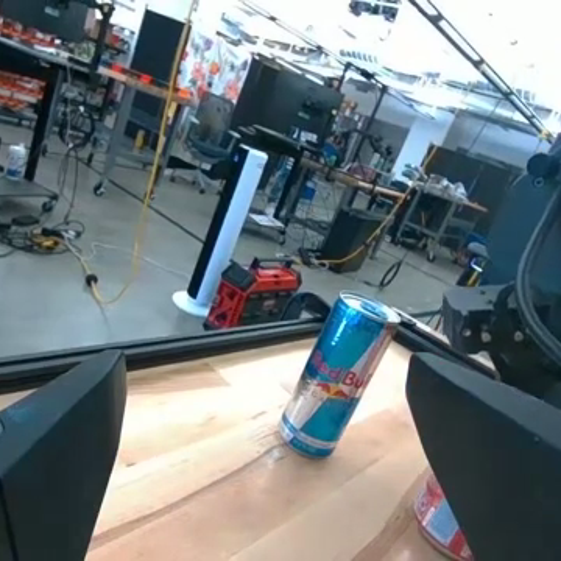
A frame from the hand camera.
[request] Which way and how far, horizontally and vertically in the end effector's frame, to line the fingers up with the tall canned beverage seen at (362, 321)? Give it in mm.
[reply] right 94 millimeters and down 99 millimeters
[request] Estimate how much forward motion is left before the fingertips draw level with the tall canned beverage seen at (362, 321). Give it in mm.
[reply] about 251 millimeters
